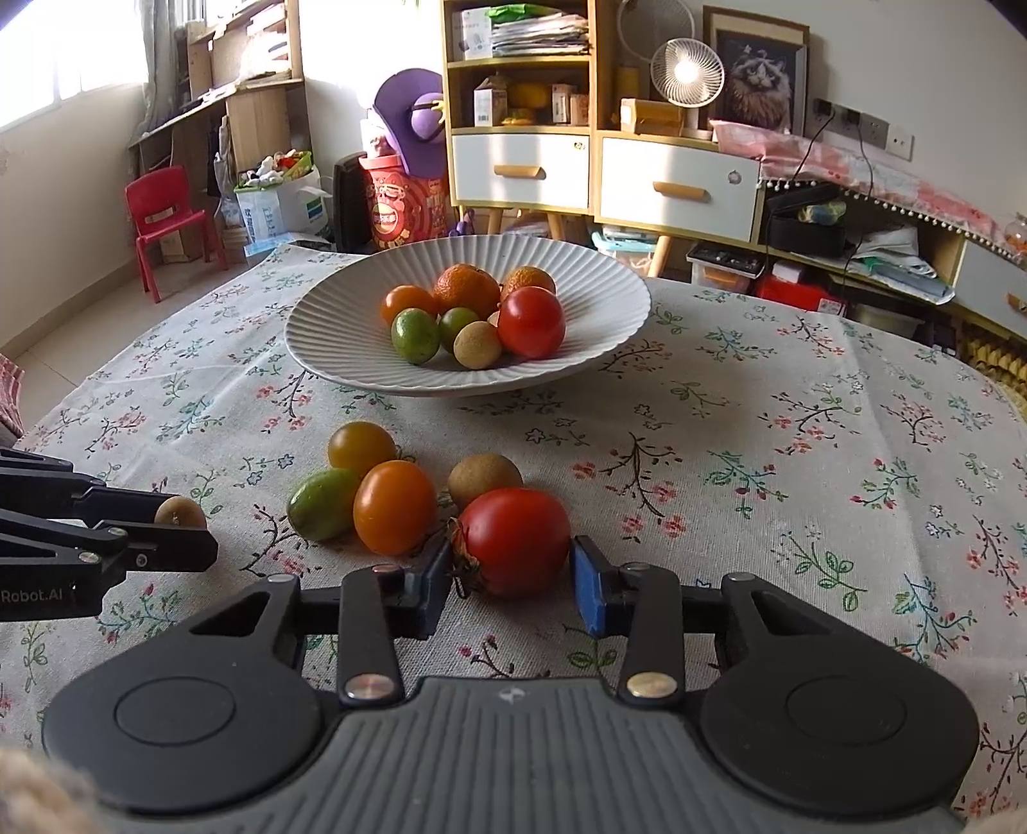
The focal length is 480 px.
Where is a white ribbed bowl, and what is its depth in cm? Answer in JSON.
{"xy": [335, 346], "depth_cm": 24.6}
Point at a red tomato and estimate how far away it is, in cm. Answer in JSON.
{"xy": [513, 541], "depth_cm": 13.0}
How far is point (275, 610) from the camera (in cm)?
7.3
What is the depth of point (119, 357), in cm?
32.9
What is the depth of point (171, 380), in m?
0.290
